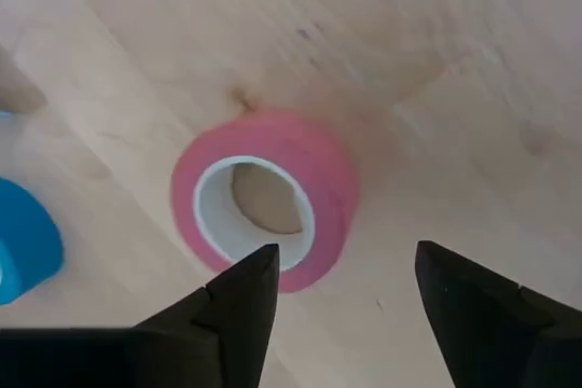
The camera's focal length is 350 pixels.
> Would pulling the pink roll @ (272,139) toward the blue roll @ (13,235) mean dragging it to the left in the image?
yes
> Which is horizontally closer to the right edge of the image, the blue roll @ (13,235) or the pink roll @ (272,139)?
the pink roll
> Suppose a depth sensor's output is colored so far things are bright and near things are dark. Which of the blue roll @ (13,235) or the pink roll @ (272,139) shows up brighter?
the blue roll
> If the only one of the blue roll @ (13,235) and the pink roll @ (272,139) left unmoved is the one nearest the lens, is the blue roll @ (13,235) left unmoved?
no
